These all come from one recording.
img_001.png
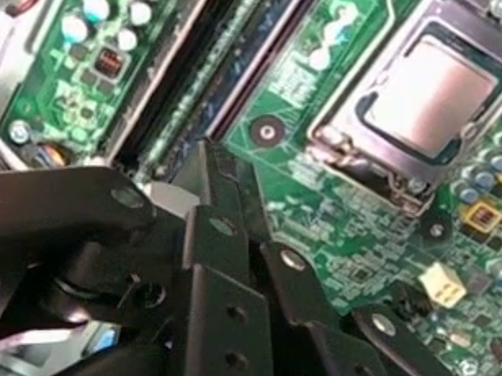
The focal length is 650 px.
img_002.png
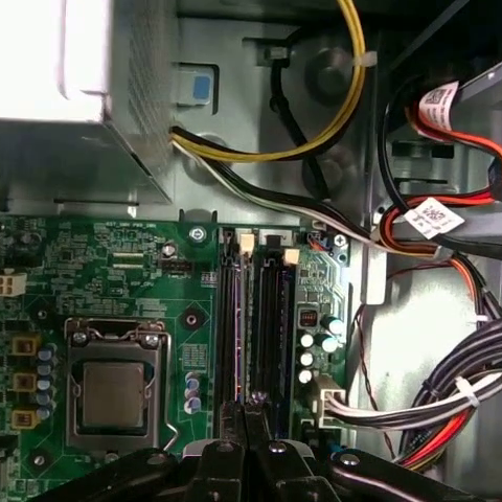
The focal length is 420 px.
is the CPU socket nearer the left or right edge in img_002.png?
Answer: left
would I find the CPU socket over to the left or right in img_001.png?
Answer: right
